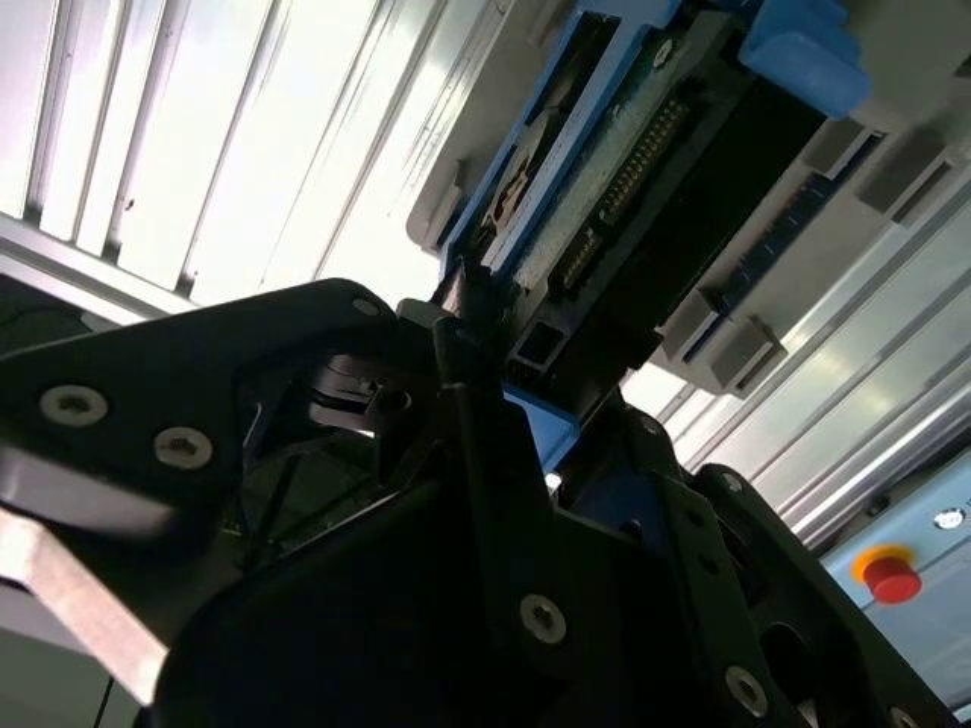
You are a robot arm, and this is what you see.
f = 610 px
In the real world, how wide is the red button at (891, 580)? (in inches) About 1.1 inches.
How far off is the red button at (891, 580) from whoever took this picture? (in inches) About 14.3 inches.
